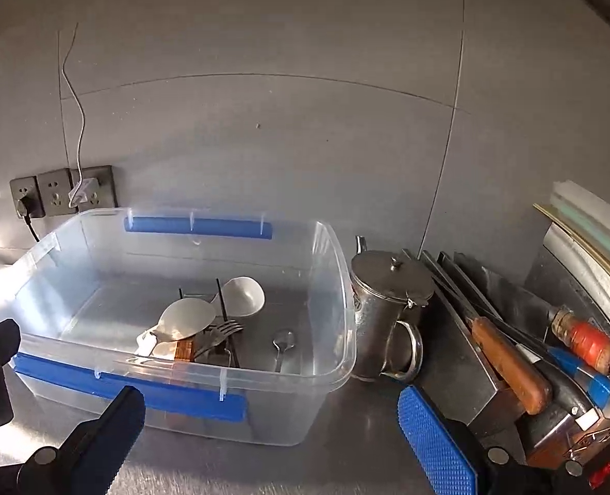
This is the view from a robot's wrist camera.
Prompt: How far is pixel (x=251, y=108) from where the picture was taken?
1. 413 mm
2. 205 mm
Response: 1. 413 mm

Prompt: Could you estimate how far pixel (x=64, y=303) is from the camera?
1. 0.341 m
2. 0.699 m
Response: 1. 0.341 m

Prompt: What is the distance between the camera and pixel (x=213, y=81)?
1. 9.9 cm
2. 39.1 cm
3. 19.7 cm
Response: 2. 39.1 cm

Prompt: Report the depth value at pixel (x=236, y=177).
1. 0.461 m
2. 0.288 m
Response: 1. 0.461 m

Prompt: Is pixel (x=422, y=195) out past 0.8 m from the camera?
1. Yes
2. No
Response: 2. No

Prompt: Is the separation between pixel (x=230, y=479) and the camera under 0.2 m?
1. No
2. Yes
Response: 1. No

